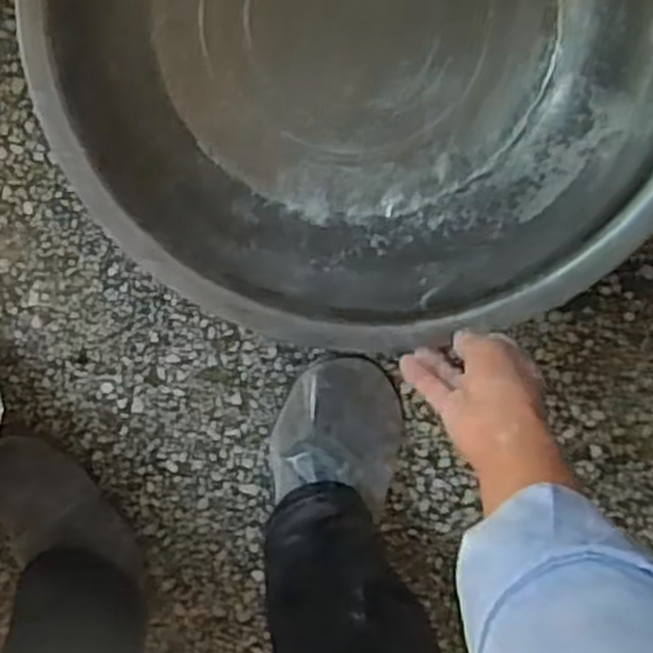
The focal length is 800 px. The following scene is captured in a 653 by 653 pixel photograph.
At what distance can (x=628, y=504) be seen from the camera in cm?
97.5

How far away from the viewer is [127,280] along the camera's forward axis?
0.835 meters

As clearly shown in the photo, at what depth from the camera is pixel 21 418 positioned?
0.870 meters

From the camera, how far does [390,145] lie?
2.595 ft

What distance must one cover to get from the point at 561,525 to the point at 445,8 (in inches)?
20.44

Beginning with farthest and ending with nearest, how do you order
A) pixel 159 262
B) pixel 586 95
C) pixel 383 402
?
pixel 383 402, pixel 586 95, pixel 159 262

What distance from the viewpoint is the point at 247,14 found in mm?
750

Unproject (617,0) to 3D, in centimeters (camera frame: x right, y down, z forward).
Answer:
(24.9, -28.3, 70.5)

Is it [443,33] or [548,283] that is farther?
[443,33]

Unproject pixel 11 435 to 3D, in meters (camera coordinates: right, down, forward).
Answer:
(-0.349, 0.122, 0.870)

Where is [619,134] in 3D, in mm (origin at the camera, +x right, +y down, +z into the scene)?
(248, -169, 723)

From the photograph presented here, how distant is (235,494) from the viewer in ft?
3.058

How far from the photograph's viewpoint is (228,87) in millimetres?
767

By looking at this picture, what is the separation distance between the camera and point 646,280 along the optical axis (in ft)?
2.894

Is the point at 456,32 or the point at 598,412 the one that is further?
the point at 598,412

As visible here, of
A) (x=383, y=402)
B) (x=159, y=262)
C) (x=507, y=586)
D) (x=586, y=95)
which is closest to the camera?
(x=507, y=586)

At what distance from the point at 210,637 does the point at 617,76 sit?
29.48 inches

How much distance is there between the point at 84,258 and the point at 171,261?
218mm

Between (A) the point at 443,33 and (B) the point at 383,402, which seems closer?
(A) the point at 443,33

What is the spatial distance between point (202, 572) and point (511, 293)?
0.514 meters

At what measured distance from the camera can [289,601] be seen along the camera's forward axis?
2.410ft

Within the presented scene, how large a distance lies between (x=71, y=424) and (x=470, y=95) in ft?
1.803

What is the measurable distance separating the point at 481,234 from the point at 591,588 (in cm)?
42.8
